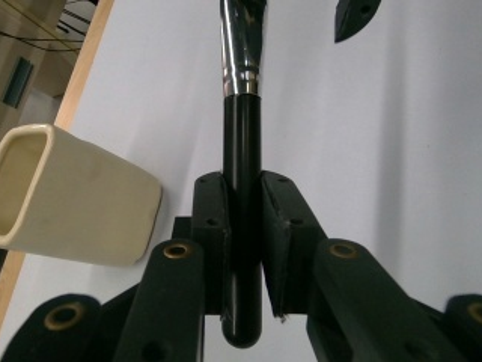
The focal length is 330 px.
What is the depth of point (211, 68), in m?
0.299
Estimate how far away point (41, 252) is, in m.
0.205
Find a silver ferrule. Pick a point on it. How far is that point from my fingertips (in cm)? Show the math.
Where the fingertips would meet: at (236, 202), depth ~ 11.4 cm
Silver ferrule: at (241, 79), depth ~ 9.9 cm
Ahead = object depth - fingertip depth = 9.9 - 11.4 = -1.5 cm
Right of the fingertips ~ 0.1 cm
Down from the fingertips ~ -3.8 cm
Total distance = sqrt(ahead**2 + right**2 + down**2) = sqrt((-1.5)**2 + 0.1**2 + (-3.8)**2) = 4.1 cm
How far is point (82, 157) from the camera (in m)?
0.214
